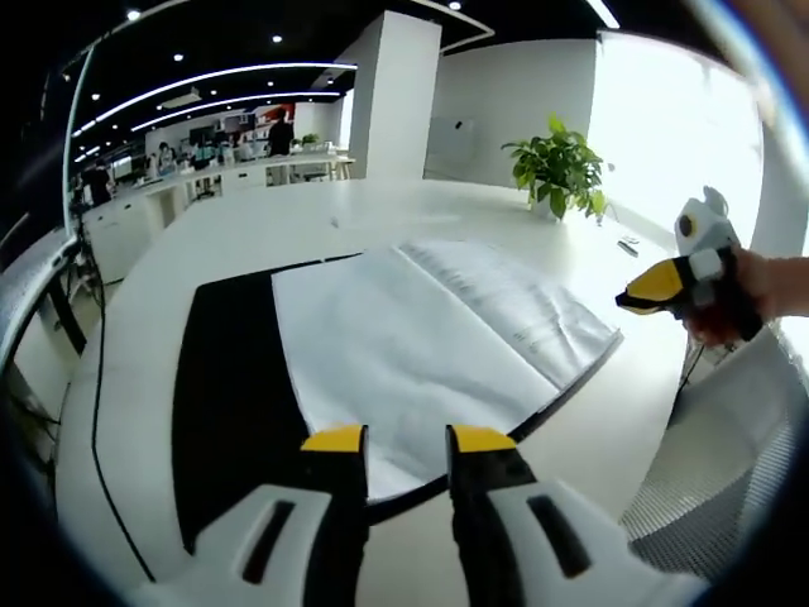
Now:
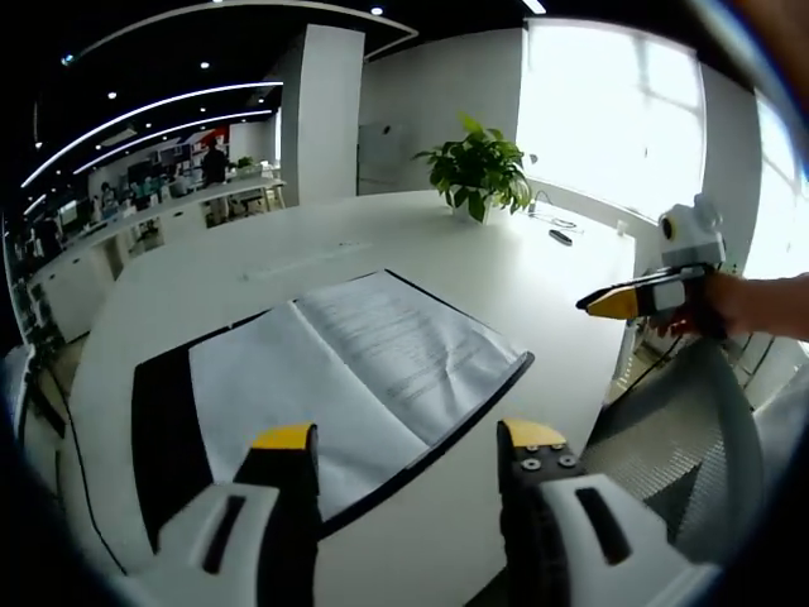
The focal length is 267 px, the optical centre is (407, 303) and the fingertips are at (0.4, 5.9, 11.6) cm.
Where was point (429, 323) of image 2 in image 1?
[537, 287]
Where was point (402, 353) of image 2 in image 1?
[519, 306]
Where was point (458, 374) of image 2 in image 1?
[571, 333]
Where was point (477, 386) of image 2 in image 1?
[588, 345]
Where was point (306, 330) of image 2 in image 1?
[418, 272]
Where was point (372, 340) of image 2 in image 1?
[488, 290]
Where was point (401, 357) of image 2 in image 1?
[518, 309]
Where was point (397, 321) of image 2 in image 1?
[508, 280]
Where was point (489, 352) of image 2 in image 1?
[593, 320]
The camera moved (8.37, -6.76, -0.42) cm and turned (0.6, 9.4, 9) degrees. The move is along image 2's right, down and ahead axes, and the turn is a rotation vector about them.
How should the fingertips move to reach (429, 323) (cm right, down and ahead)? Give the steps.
Match in image 1: (537, 287)
Lens distortion: too large to triangulate
Estimated depth ≈ 35.9 cm
Right of the camera = (x − centre x) × depth ÷ focal length = (429 − 407) × 35.9 ÷ 267 = 3.0 cm
Down from the camera = (y − centre y) × depth ÷ focal length = (323 − 303) × 35.9 ÷ 267 = 2.7 cm
Offset = (right, down, depth) − fingertips = (3.0, 2.7, 35.9) − (0.4, 5.9, 11.6) = (2.6, -3.2, 24.3) cm
Between the fingers? no
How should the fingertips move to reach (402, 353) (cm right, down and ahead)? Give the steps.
Match in image 1: (519, 306)
Lens distortion: too large to triangulate
Estimated depth ≈ 30.5 cm
Right of the camera = (x − centre x) × depth ÷ focal length = (402 − 407) × 30.5 ÷ 267 = -0.6 cm
Down from the camera = (y − centre y) × depth ÷ focal length = (353 − 303) × 30.5 ÷ 267 = 5.7 cm
Offset = (right, down, depth) − fingertips = (-0.6, 5.7, 30.5) − (0.4, 5.9, 11.6) = (-1.0, -0.2, 18.9) cm
Between the fingers? no
